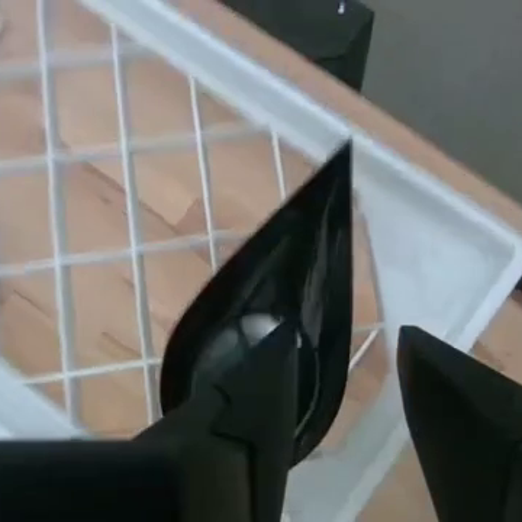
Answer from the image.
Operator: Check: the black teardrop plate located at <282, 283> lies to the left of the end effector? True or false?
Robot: true
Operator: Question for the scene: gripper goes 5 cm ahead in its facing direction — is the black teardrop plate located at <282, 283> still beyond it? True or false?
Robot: false
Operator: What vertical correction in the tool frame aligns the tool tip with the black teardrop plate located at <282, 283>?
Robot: Shift 0.6 cm up to line up.
